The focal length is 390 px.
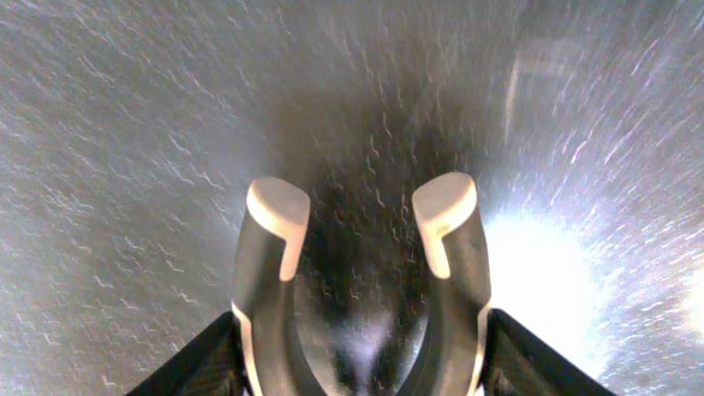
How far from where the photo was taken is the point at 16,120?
0.12m

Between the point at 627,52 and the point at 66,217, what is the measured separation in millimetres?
171

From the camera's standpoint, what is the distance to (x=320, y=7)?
0.10 metres

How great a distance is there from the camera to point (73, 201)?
12.2 cm

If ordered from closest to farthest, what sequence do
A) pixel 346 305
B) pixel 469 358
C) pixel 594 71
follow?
pixel 469 358 < pixel 594 71 < pixel 346 305

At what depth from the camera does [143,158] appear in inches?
4.61

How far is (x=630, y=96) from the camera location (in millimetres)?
104

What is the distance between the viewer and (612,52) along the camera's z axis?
3.99 inches

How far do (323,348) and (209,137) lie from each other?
0.07 m

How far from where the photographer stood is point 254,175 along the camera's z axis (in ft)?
0.38

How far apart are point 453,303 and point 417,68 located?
63mm

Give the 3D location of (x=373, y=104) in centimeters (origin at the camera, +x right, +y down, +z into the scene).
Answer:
(0.6, -2.6, 10.9)

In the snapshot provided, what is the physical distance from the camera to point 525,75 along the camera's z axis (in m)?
0.10

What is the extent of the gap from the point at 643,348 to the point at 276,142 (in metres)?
0.13

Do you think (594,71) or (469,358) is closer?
(469,358)

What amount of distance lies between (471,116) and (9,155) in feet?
0.46

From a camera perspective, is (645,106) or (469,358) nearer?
(469,358)

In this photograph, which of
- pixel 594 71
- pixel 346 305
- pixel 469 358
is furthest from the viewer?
pixel 346 305

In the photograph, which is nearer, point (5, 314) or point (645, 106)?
point (645, 106)

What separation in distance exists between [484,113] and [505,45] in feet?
0.06

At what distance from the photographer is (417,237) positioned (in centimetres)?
11.6

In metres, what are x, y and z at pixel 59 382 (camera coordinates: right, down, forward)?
(-0.103, 0.065, 0.138)

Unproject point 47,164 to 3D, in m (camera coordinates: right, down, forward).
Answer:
(-0.095, -0.010, 0.120)
